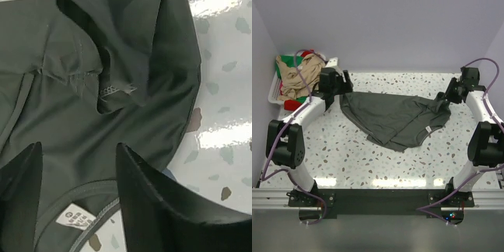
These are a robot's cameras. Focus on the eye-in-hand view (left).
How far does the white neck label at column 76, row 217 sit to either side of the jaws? 0.003 m to the left.
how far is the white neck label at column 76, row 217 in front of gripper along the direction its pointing 0.032 m.
